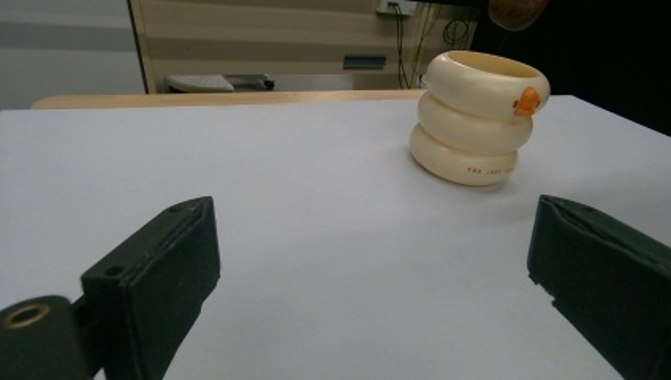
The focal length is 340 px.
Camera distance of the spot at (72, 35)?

approximately 1080 mm

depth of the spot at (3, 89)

approximately 1088 mm

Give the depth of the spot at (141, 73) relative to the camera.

approximately 1223 mm

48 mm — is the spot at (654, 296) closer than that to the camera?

no

